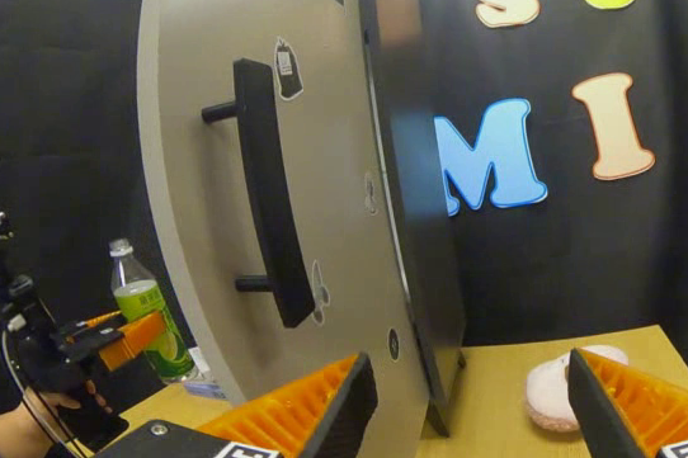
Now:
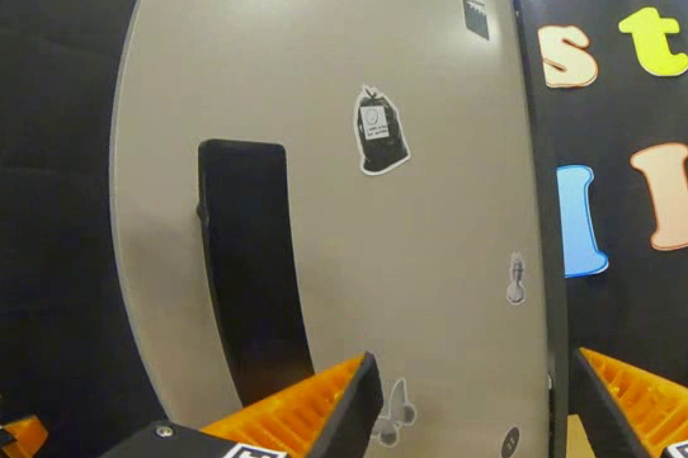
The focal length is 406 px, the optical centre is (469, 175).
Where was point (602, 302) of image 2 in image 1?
[542, 231]
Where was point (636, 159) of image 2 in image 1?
[577, 90]
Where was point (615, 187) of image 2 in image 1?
[554, 118]
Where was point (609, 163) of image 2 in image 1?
[549, 95]
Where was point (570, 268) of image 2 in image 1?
[507, 197]
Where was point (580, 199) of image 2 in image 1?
[518, 131]
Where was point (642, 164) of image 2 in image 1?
[584, 95]
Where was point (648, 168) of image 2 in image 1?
[589, 98]
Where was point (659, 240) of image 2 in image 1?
[601, 169]
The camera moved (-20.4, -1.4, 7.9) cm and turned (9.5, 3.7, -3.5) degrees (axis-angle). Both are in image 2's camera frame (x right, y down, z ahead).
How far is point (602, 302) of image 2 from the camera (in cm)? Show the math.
In image 1: (542, 231)
Lens distortion: too large to triangulate
Depth ≈ 87.9 cm
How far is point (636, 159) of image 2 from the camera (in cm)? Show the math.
In image 1: (577, 90)
Lens distortion: too large to triangulate
Depth ≈ 97.2 cm
